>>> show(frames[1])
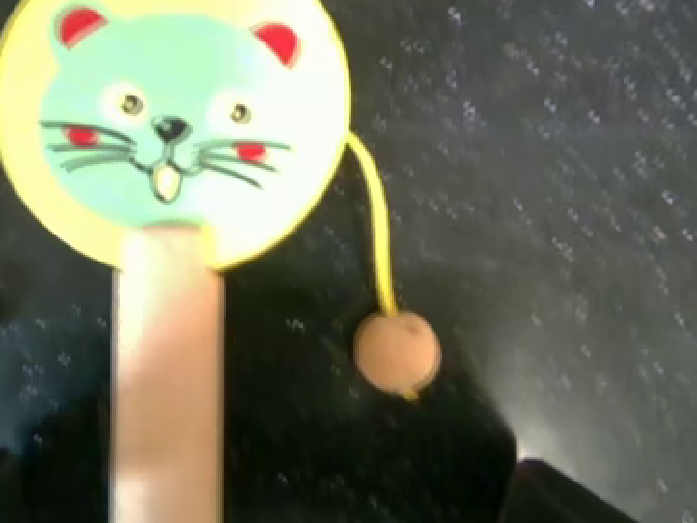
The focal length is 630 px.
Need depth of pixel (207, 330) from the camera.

Looks like 3.4 inches.

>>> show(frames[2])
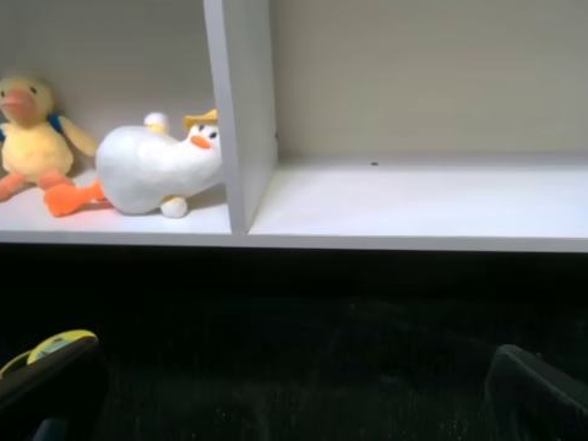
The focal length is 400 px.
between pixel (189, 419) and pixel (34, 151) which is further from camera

Pixel (34, 151) is the more distant one.

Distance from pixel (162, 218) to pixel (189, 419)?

About 6.3 inches.

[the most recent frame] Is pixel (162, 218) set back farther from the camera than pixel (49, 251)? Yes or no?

No.

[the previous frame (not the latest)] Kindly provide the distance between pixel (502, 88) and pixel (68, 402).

It's about 3.3 inches.

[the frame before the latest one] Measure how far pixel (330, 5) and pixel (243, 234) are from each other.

They're about 1.6 inches apart.

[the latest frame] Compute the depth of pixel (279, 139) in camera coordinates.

About 18.7 inches from the camera.

